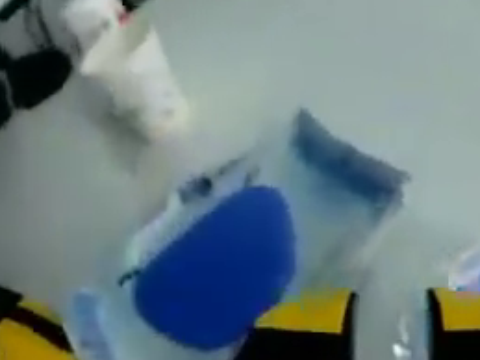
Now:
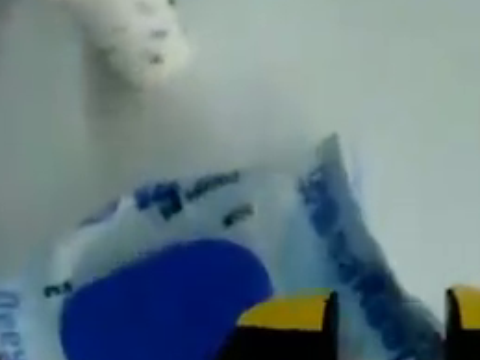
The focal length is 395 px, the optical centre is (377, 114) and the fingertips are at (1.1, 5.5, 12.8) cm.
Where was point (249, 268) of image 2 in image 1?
[275, 204]
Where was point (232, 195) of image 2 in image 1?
[246, 165]
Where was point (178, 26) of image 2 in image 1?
[179, 89]
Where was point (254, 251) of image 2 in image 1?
[275, 187]
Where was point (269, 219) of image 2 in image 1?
[276, 167]
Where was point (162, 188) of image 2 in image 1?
[195, 181]
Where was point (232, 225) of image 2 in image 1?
[251, 181]
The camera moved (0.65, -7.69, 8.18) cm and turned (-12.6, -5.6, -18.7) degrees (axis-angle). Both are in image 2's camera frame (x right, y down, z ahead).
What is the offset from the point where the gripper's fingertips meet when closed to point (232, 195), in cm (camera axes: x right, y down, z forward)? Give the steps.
Match in image 1: (246, 165)
Lens distortion: large, but it has little effect on this depth
Corrected for the turn = (246, 165) rotated by (12.6, 5.6, 18.7) degrees = (291, 41)
Disparity in y = 41 - 195 = -154 px
Pixels from centre = 41 - 114 = -73 px
Depth = (focal length * move down - pixels from centre * move ahead) / disparity = (395 * (-7.69) - (-73) * 8.18) / (-154) = (-3037.55 - (-597.14)) / (-154) = -2440.41 / (-154) = 15.8 cm
Right of the camera ≈ -6.2 cm
Down from the camera ≈ 3.5 cm
Offset = (right, down, depth) - fingertips = (-6.2, 3.5, 15.8) - (1.1, 5.5, 12.8) = (-7.3, -2.0, 3.0) cm
Would closing now pinch that exact spot? no
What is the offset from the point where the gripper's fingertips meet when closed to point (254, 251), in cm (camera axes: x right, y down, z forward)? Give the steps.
Match in image 1: (275, 187)
Lens distortion: large, but it has little effect on this depth
Corrected for the turn = (275, 187) rotated by (12.6, 5.6, 18.7) degrees = (312, 71)
Disparity in y = 71 - 251 = -180 px
Pixels from centre = 71 - 114 = -43 px
Depth = (focal length * move down - pixels from centre * move ahead) / disparity = (395 * (-7.69) - (-43) * 8.18) / (-180) = (-3037.55 - (-351.74)) / (-180) = -2685.81 / (-180) = 14.9 cm
Right of the camera ≈ -5.0 cm
Down from the camera ≈ 5.6 cm
Offset = (right, down, depth) - fingertips = (-5.0, 5.6, 14.9) - (1.1, 5.5, 12.8) = (-6.1, 0.1, 2.1) cm
Would closing now pinch that exact spot? no
